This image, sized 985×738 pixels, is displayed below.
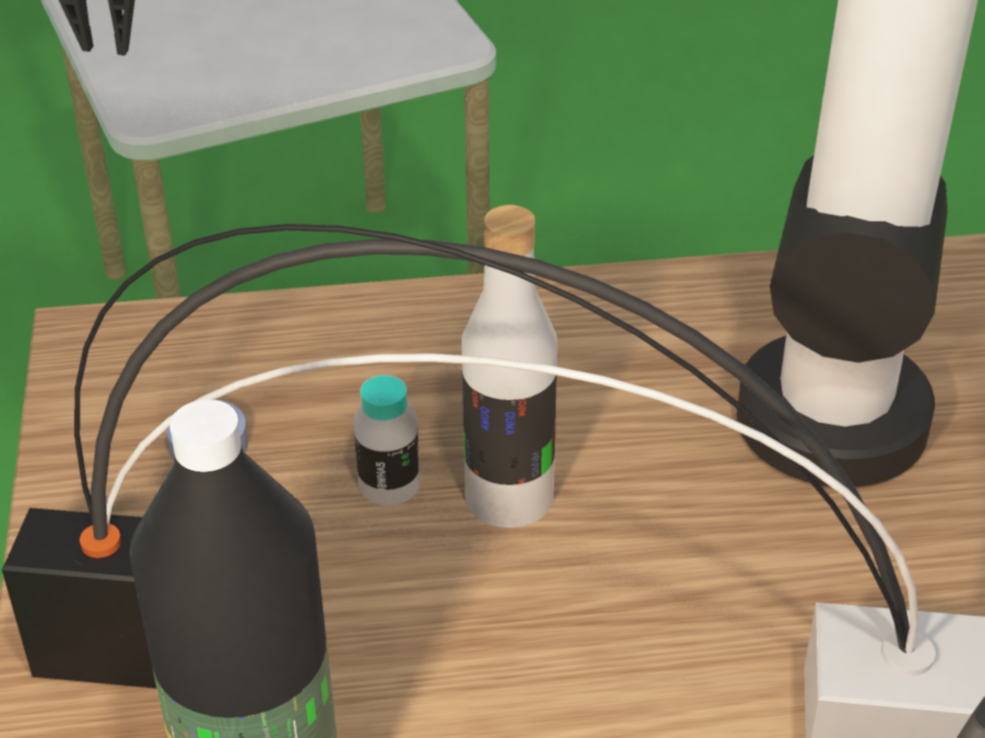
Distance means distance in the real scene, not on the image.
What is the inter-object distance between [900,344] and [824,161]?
12.9 centimetres

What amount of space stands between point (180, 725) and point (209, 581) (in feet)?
0.37

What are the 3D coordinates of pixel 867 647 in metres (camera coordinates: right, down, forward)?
(0.214, 0.159, 0.992)

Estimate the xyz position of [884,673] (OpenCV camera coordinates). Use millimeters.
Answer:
(221, 172, 978)

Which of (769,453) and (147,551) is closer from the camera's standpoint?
(147,551)

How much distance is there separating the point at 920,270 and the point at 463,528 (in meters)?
0.34

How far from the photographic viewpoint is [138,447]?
0.99 m

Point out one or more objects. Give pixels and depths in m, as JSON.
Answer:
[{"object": "bottle", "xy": [509, 396], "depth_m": 1.075}]

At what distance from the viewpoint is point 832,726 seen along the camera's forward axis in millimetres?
981

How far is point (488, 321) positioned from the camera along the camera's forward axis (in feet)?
3.46

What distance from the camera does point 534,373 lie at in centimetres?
106.8

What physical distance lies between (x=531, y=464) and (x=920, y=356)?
34.0 cm

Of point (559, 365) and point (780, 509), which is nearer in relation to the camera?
point (780, 509)

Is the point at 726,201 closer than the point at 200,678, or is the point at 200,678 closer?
the point at 200,678

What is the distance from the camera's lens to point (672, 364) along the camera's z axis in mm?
1276

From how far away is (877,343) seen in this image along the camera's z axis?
110.0 centimetres

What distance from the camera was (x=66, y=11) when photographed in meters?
1.16

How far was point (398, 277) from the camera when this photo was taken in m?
2.37
